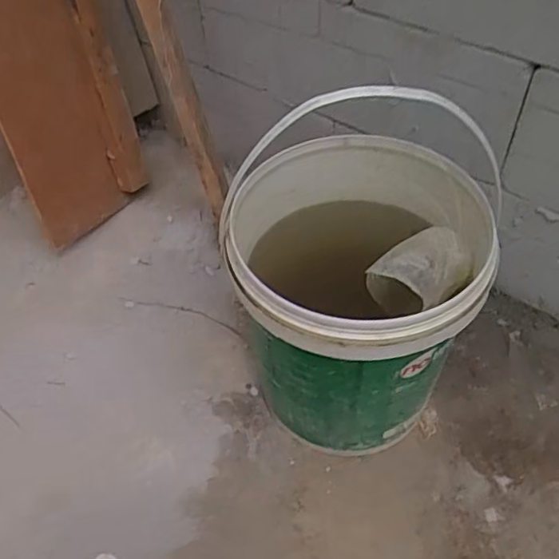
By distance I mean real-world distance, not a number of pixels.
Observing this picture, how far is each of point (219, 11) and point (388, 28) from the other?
1.037ft

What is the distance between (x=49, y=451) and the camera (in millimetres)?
890

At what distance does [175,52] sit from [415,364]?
0.624 metres

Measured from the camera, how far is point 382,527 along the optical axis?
0.792 metres

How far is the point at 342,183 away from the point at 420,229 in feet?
0.420

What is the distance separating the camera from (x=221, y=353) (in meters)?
0.970

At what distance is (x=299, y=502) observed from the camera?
0.812 meters

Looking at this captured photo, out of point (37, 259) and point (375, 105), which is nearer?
point (375, 105)

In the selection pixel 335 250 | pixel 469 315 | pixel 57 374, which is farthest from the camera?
pixel 57 374

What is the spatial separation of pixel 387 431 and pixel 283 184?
0.373m

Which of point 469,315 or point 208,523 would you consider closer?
point 469,315

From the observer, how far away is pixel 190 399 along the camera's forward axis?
0.918 metres

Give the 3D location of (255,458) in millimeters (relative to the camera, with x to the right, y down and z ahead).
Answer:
(-36, 266, 855)

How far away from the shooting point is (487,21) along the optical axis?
27.83 inches

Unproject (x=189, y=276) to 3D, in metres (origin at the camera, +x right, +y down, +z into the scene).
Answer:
(-0.169, -0.005, 1.082)

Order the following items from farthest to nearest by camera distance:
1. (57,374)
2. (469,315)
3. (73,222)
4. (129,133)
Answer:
(73,222)
(129,133)
(57,374)
(469,315)

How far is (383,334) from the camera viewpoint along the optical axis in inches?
22.66

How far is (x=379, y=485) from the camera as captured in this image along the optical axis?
82.6cm

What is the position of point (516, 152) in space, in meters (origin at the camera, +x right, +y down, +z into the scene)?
(0.326, -0.174, 0.794)

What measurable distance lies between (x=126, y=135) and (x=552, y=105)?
0.726 m

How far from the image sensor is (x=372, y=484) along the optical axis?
32.60 inches

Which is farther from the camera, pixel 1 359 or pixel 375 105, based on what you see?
pixel 1 359

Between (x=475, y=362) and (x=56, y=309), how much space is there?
753mm
